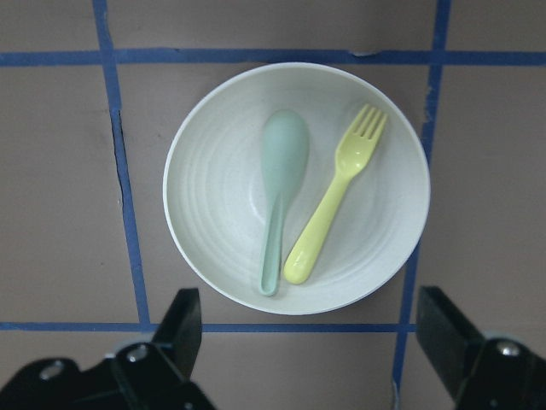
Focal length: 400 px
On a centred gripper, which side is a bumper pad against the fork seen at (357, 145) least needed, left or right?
left

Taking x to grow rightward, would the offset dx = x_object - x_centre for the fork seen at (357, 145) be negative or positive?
positive

